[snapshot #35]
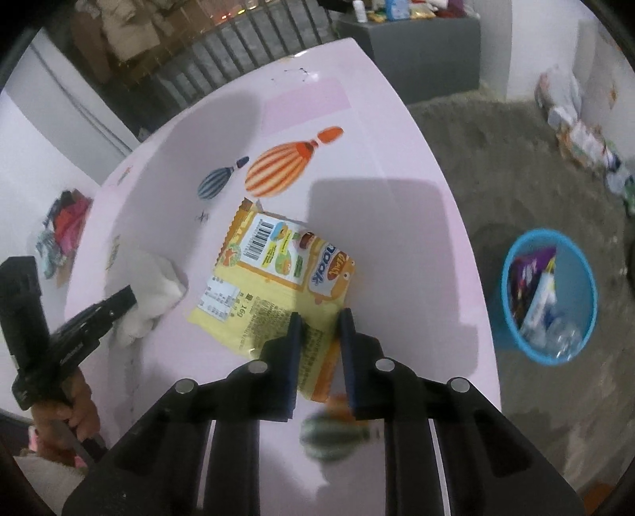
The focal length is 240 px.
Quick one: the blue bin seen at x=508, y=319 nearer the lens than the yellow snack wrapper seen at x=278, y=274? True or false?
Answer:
false
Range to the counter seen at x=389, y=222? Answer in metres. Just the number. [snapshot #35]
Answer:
0.138
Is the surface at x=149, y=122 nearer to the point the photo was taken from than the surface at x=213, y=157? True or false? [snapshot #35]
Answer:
false
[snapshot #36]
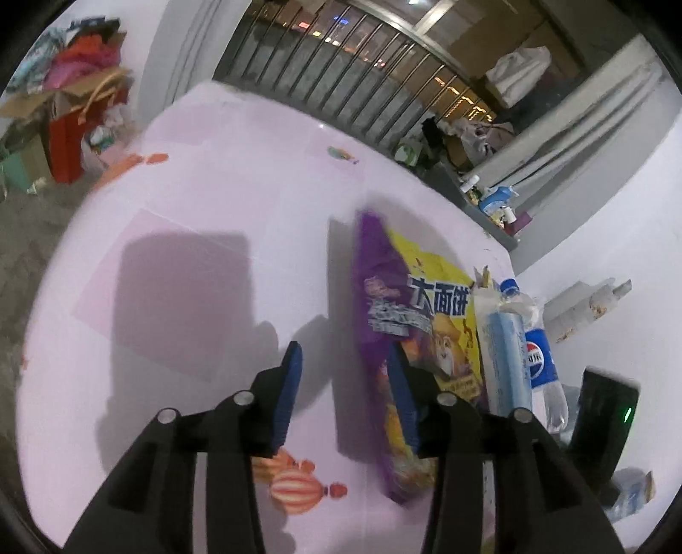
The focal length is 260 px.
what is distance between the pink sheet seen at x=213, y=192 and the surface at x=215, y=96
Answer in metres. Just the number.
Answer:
0.234
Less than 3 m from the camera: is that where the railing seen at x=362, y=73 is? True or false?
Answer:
true
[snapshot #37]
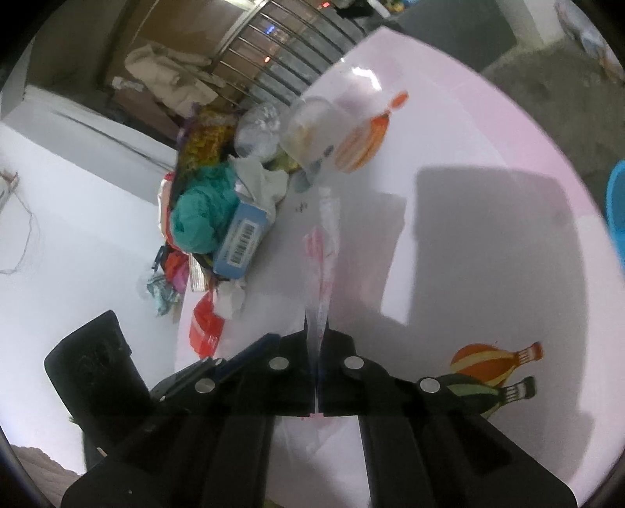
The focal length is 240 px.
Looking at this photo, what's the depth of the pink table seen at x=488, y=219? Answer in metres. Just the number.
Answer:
0.090
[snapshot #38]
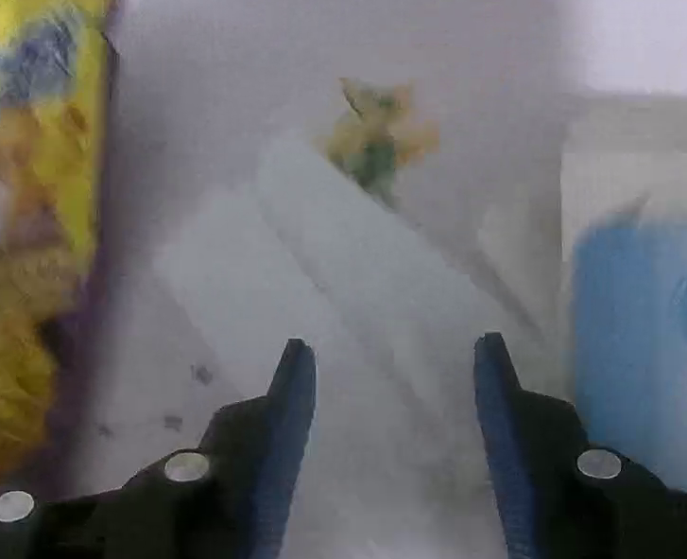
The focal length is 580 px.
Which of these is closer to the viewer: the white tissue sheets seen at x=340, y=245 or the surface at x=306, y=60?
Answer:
white tissue sheets seen at x=340, y=245
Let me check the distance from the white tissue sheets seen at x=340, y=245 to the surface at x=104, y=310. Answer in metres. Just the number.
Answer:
0.107
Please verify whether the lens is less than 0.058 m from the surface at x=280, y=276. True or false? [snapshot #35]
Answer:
false
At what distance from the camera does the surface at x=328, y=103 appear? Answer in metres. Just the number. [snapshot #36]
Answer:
1.853
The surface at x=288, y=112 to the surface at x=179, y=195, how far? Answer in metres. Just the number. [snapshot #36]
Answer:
0.286
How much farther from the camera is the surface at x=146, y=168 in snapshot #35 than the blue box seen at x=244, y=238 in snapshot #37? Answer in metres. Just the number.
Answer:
0.093
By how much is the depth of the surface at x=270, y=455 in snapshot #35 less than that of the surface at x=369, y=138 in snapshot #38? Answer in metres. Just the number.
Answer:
0.133
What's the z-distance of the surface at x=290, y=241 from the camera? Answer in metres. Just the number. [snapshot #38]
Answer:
0.224
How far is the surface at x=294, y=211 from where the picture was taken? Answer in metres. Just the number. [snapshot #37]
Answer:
0.231
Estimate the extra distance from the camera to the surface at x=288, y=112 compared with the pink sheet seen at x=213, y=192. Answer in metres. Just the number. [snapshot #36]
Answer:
0.166
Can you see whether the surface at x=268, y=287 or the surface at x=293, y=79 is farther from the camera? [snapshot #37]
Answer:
surface at x=293, y=79
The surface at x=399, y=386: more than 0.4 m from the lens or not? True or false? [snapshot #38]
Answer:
false
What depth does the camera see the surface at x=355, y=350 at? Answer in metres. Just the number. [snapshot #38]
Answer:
0.198
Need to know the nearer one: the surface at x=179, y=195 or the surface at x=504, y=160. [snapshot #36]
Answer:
surface at x=179, y=195
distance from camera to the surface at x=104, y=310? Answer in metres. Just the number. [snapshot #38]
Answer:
0.236
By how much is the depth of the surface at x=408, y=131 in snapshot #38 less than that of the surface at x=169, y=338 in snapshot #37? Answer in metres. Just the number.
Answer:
1.143
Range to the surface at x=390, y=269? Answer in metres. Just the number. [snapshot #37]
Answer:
0.124
